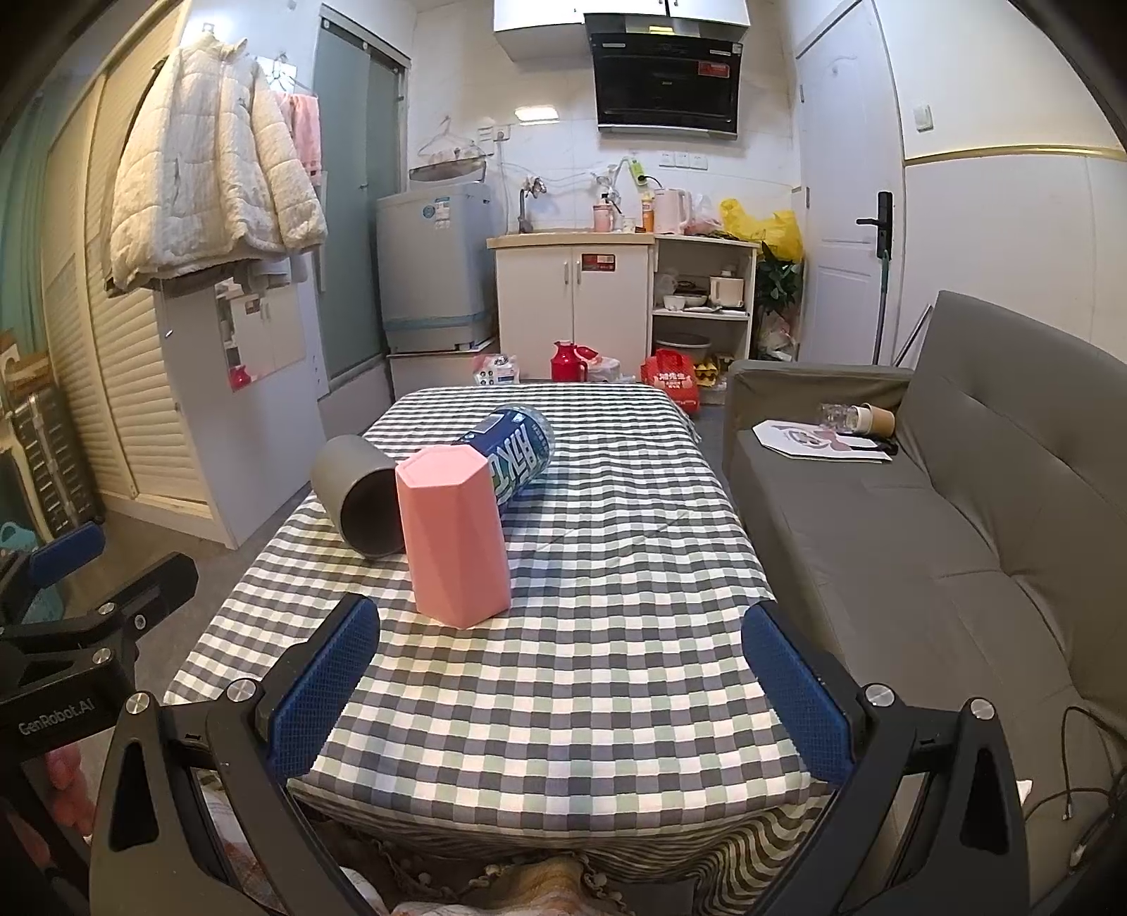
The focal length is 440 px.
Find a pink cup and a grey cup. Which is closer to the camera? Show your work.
Pink cup: pixel (448, 504), depth ≈ 21.6 cm
Grey cup: pixel (353, 475), depth ≈ 27.8 cm
Compare the depths: 21.6 < 27.8
Answer: pink cup
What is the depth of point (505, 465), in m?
0.321
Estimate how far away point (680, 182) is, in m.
1.835
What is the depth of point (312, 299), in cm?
138.7
